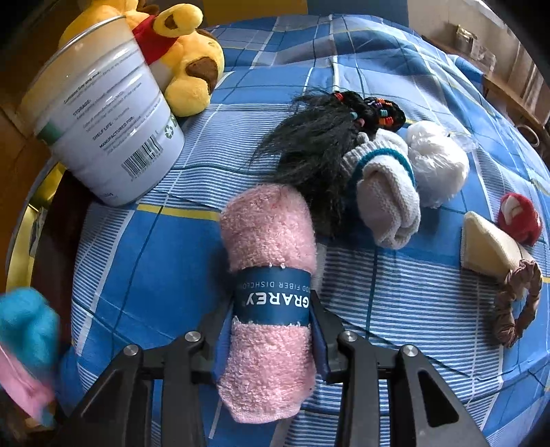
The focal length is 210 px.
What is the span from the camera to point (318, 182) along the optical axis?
117mm

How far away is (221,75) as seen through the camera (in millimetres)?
218

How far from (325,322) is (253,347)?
0.033m

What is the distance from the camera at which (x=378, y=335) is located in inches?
4.05

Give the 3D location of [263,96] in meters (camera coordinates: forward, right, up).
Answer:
(0.213, -0.009, 0.174)

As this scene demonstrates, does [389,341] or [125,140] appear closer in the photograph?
[389,341]

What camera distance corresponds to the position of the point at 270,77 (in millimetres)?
233

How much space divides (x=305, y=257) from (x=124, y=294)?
14.2 cm

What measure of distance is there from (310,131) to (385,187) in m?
0.059

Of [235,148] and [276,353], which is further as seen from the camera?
[235,148]

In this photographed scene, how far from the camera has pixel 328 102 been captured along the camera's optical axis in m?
0.130

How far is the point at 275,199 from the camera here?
0.105m

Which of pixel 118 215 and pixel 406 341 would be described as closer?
pixel 406 341

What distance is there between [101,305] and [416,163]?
27.0cm

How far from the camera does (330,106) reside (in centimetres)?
12.9

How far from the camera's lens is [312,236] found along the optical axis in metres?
0.110

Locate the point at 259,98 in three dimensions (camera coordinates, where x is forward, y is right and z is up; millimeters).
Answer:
(211, -13, 170)

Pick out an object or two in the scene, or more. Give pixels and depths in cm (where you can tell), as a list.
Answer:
- beige wedge [488, 251]
- brown scrunchie [519, 303]
- red ball [519, 220]
- white puff [437, 162]: 10.6 cm
- bedcover [155, 258]: 14.5 cm
- black wig [316, 155]: 11.3 cm
